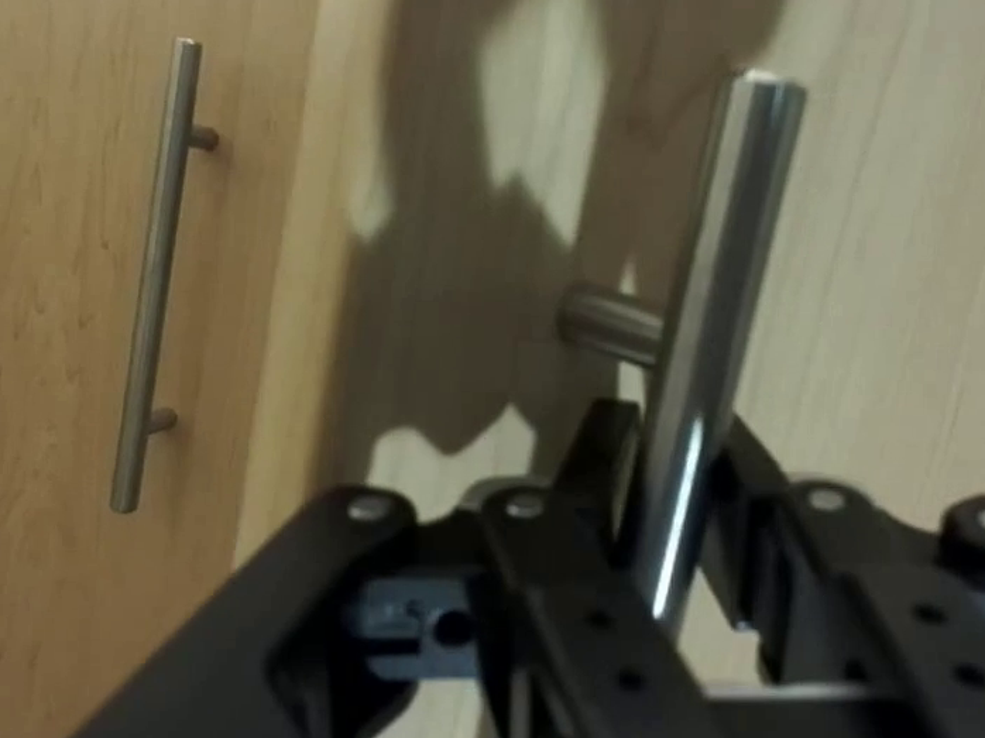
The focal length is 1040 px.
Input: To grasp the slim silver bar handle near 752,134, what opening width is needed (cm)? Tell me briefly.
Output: Width-wise, the slim silver bar handle near 752,134 comes in at 1.1 centimeters.
